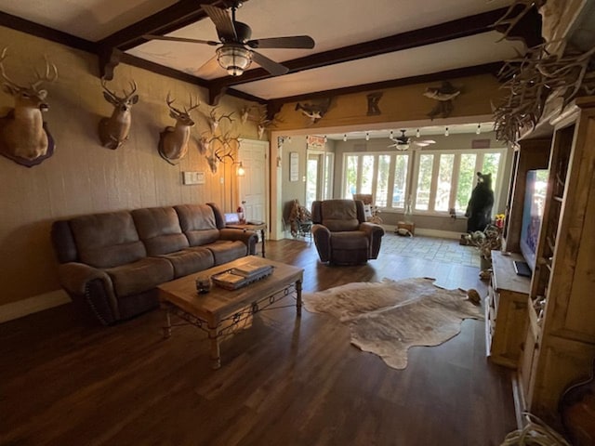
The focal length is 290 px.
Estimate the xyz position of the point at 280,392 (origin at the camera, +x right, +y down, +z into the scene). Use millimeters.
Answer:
(-117, 1151, 1935)

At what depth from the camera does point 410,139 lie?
6945mm

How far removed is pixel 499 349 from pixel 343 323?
1.28 m

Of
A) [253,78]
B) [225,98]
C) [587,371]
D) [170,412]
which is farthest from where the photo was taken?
[225,98]

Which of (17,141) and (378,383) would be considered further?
(17,141)

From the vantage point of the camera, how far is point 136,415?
1734mm

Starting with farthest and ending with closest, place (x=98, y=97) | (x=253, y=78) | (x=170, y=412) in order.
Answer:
1. (x=253, y=78)
2. (x=98, y=97)
3. (x=170, y=412)

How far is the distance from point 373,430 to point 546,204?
1.77 metres

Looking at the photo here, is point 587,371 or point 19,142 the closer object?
point 587,371

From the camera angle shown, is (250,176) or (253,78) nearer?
(253,78)

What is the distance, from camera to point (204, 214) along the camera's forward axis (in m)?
4.32

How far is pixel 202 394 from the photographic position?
6.26 ft

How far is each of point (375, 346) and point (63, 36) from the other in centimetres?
434

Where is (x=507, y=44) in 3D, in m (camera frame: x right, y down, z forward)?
(2.20, -1.88, 3.00)

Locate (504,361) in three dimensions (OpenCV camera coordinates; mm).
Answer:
(1618, 1087, 2230)

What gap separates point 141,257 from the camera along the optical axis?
3.34 m

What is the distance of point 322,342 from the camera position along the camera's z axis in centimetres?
253

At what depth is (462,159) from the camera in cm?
675

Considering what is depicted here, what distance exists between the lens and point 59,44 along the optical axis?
9.72 ft

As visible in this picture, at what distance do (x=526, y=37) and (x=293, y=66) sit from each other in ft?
7.60

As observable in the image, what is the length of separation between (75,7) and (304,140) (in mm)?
4922

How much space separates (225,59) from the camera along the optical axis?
7.04ft

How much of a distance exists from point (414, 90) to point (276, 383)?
424 centimetres
